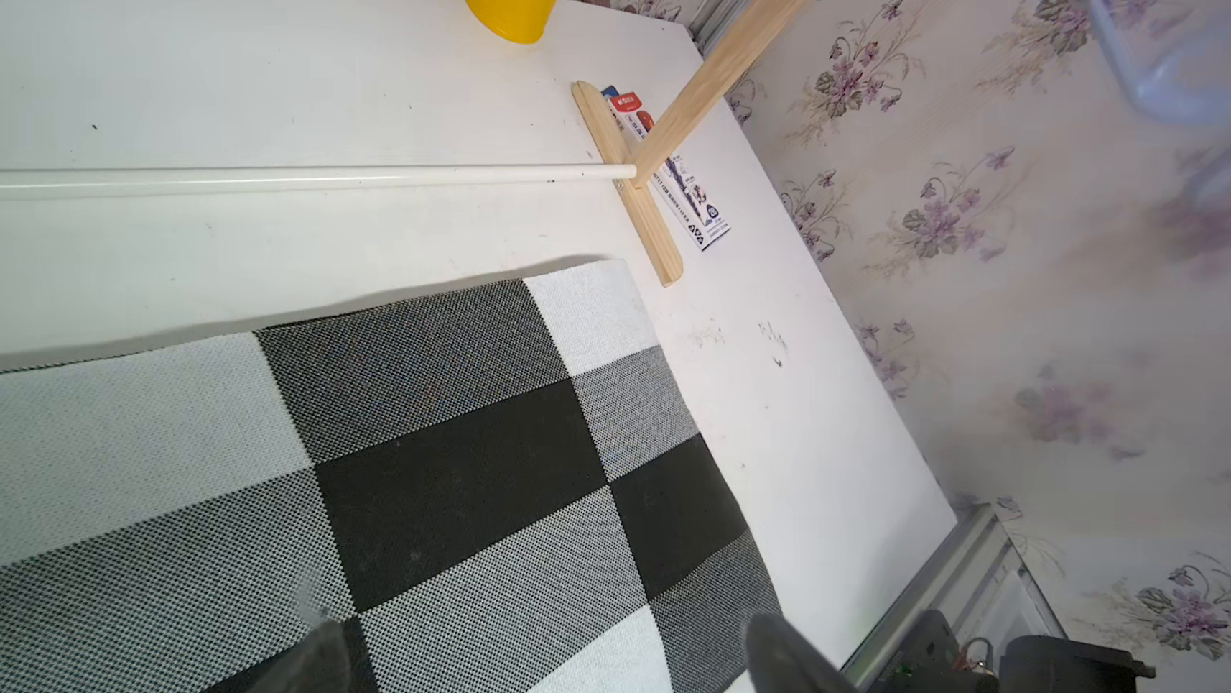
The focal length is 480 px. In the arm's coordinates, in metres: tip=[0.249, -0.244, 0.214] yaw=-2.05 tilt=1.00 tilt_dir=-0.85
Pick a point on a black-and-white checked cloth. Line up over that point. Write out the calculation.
Black-and-white checked cloth: at (444, 462)
Spot straight below the gripper: (376, 617)
Gap right in the picture ≈ 0.027 m
Gap up in the picture ≈ 0.076 m
Picture right, in the arm's axes = (cos(yaw), sin(yaw)) = (cos(-2.05), sin(-2.05)) = (-0.461, -0.887)
Picture up, in the arm's axes = (-sin(yaw), cos(yaw)) = (0.887, -0.461)
Move = gap right * picture right + gap up * picture up = 0.027 * (-0.461, -0.887) + 0.076 * (0.887, -0.461) = (0.055, -0.059) m
New position = tip + move = (0.249, -0.244) + (0.055, -0.059) = (0.304, -0.303) m
Distance to move = sqrt(0.055^2 + (-0.059)^2) = 0.081 m
Lined up before the move (within 0.02 m)? 0.081 >= 0.02, so no
